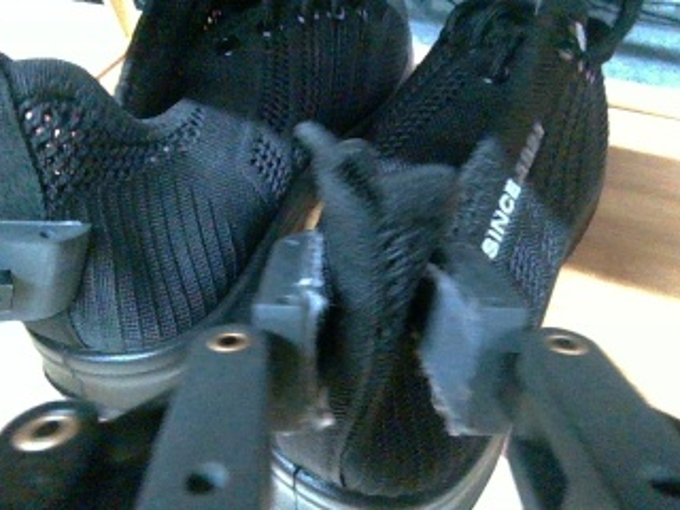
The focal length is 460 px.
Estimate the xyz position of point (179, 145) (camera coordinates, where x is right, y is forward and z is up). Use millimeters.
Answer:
(-51, 146, 35)

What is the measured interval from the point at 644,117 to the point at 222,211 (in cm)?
23.9

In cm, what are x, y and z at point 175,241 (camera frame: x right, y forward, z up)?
(-5.0, 13.8, 0.4)

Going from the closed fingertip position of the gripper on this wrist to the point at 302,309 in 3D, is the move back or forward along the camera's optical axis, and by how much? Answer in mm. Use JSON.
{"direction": "back", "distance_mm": 33}

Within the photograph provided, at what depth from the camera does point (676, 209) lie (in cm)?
21.7

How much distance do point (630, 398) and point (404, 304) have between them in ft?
0.129

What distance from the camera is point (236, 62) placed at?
6.63 inches

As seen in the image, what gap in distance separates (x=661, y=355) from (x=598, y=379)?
143 millimetres

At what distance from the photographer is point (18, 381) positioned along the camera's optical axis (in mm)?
191

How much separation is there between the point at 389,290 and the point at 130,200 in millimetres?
86

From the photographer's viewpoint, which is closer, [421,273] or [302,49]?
[421,273]

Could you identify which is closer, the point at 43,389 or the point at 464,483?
the point at 464,483

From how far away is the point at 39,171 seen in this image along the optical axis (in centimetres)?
11.4

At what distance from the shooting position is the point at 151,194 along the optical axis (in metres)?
0.136

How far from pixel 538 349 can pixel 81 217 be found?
0.376 ft

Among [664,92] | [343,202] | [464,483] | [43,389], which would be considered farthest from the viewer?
[664,92]

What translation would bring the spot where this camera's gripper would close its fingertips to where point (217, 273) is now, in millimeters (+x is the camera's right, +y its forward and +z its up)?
(-45, 32, 3)

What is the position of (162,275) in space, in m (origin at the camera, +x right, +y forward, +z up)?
(-0.052, 0.134, -0.006)

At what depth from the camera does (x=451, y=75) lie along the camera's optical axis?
0.173 meters

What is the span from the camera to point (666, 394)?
0.552 feet

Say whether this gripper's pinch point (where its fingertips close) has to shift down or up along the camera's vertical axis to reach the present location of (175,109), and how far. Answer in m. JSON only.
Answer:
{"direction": "up", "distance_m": 0.057}

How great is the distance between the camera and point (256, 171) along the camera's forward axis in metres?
0.162

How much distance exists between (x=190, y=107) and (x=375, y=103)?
9.3cm

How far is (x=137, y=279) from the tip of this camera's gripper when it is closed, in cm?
6.7

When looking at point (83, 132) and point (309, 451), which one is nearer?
point (309, 451)

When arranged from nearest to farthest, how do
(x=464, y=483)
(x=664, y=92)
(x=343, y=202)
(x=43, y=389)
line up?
(x=343, y=202)
(x=464, y=483)
(x=43, y=389)
(x=664, y=92)

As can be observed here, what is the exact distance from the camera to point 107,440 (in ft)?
0.200
